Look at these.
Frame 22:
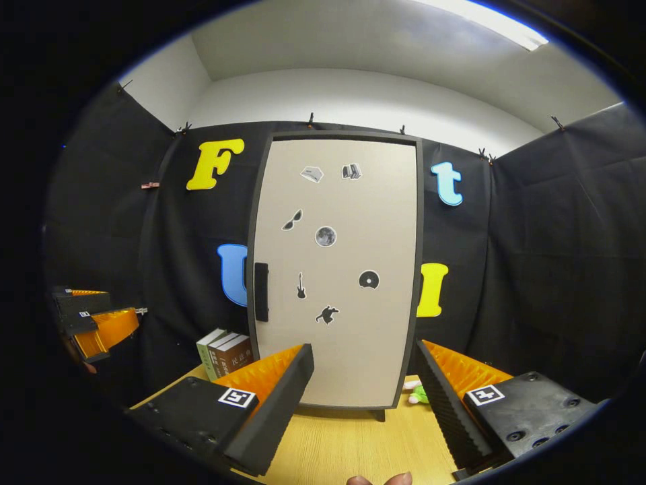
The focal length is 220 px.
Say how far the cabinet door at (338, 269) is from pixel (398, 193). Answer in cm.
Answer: The distance is about 22.7 centimetres.
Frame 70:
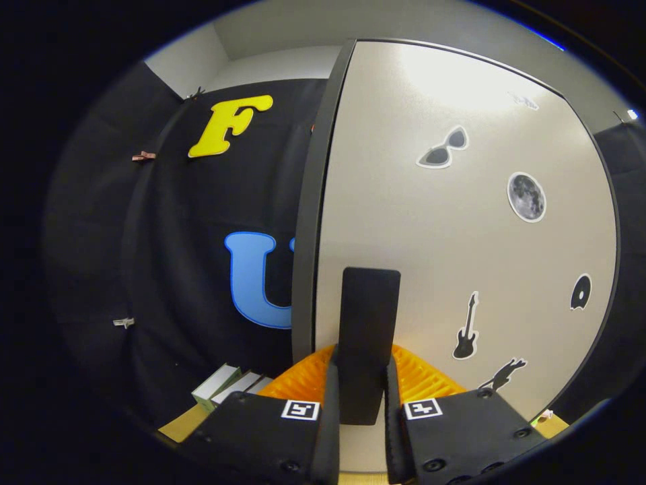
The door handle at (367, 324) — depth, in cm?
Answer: Around 10.6 centimetres.
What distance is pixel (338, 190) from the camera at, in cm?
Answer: 14.7 centimetres from the camera.
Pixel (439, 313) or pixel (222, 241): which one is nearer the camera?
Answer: Looks like pixel (439, 313).
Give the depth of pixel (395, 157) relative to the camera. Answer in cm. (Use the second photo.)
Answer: The camera is 14.3 centimetres from pixel (395, 157).
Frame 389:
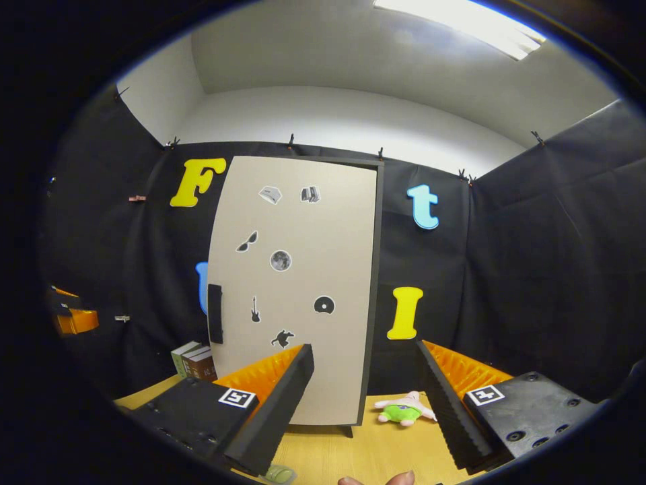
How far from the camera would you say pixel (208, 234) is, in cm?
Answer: Roughly 90.5 centimetres.
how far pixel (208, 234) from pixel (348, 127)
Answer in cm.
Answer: Roughly 121.1 centimetres.
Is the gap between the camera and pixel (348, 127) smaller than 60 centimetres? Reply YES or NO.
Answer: NO
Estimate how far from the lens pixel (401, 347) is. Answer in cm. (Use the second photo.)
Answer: Estimated at 12.8 centimetres.
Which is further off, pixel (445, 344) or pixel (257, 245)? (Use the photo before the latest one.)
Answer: Pixel (257, 245) is deeper.
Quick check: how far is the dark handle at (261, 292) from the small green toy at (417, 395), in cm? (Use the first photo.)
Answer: Roughly 69.1 centimetres.
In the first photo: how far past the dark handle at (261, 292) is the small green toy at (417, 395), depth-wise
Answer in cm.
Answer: 8.8 centimetres more distance.
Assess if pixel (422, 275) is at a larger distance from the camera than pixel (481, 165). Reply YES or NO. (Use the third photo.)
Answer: NO
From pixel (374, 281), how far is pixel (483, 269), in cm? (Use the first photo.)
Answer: About 84.9 centimetres.
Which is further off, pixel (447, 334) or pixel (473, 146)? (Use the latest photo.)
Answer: Pixel (473, 146).
